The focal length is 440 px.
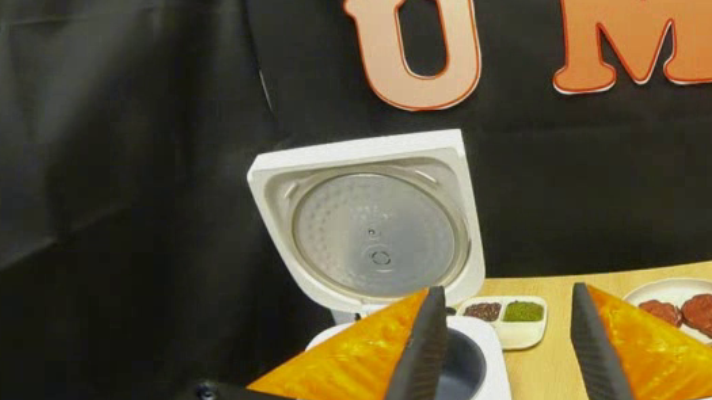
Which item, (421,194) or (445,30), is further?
(445,30)

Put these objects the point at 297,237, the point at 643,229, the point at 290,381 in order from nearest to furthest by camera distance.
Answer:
the point at 290,381 → the point at 297,237 → the point at 643,229

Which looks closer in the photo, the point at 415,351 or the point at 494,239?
the point at 415,351

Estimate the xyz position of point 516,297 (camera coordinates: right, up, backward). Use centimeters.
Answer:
(28.1, -21.6, -75.4)

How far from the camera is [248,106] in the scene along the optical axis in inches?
41.49

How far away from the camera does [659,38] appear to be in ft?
1.821

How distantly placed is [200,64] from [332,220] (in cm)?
64.7

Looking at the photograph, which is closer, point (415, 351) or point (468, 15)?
point (415, 351)

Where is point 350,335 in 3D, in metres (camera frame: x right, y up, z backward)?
(-0.004, -0.047, -0.128)

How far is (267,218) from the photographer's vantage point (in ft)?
1.638

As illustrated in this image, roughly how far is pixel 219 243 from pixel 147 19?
555mm

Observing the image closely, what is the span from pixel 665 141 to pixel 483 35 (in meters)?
0.420

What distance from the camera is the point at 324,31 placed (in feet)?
3.176

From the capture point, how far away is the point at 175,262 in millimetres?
857

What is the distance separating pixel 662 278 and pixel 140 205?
0.998 metres

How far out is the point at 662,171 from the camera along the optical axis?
2.134 ft

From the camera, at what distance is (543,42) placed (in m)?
0.684

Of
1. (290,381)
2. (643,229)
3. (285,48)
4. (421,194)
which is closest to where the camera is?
(290,381)

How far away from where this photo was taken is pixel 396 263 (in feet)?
1.675

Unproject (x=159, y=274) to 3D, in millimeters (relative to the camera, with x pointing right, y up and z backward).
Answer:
(-409, -185, -815)

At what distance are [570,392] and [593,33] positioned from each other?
0.673 metres

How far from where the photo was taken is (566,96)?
699mm

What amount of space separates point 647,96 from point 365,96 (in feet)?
2.030
